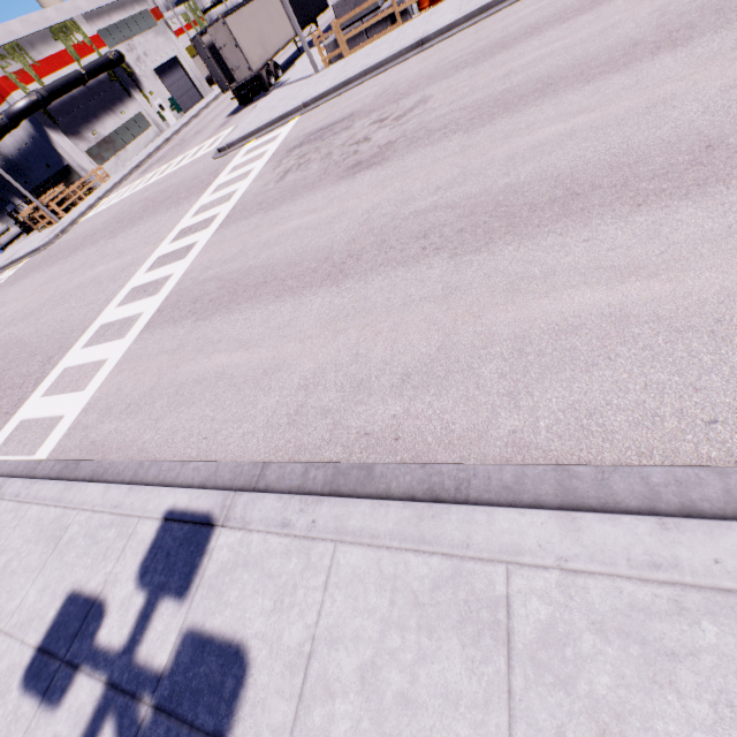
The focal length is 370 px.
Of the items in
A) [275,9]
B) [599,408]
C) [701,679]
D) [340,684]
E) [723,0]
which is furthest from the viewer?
[275,9]

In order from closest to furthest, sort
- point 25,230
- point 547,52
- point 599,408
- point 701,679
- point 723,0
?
point 701,679
point 599,408
point 723,0
point 547,52
point 25,230

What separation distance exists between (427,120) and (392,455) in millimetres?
8036

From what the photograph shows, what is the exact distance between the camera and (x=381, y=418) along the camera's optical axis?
3.71 metres

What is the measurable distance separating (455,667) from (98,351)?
9.38m

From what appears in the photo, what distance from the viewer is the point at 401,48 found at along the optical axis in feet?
41.5

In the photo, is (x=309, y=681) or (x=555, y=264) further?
(x=555, y=264)

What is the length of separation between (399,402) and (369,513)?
1.23m

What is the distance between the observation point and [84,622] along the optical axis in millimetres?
3436

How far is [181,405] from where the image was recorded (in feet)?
18.0

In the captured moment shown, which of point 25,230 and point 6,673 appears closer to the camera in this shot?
point 6,673

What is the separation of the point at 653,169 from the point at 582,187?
0.70m

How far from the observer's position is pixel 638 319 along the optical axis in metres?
3.16

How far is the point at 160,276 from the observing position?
9.77 m

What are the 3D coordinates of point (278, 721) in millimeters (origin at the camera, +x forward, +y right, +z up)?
(2291, -562, -2194)

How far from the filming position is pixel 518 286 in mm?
3998

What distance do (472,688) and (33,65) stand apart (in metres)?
47.4

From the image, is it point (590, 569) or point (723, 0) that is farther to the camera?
point (723, 0)

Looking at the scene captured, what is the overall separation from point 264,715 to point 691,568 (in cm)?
264

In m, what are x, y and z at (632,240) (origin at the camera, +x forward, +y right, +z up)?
(3.71, 2.66, 1.29)

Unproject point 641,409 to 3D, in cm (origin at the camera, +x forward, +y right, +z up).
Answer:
(272, 202, -30)

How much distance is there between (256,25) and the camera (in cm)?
2208

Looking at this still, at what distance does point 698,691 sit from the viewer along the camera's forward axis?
1.66 metres
